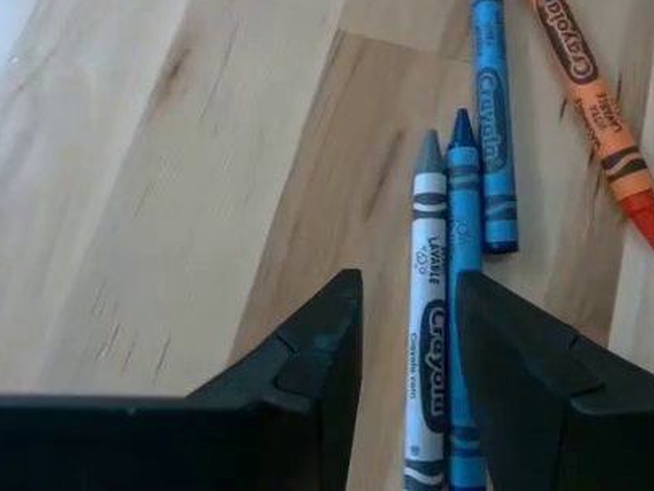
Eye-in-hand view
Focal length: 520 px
In this shot, the vertical image direction of the white-and-grey crayon at pixel (426, 330) with respect to the orange crayon at pixel (624, 163) is down.
To line up with the gripper, the orange crayon at pixel (624, 163) should be shifted sideways, as seen in the image, to the left.
Carrying the orange crayon at pixel (624, 163) to the white-and-grey crayon at pixel (426, 330) means a horizontal move to the left in the frame.
